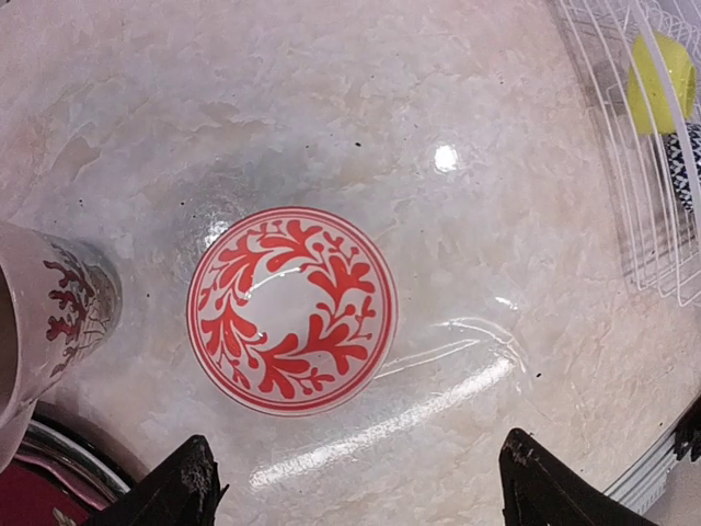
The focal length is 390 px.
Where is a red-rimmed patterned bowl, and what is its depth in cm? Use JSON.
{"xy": [292, 296], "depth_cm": 24.5}
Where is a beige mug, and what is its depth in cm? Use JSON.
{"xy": [59, 287], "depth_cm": 13.5}
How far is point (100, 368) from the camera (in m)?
0.227
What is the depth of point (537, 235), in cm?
30.7
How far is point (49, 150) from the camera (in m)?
0.215
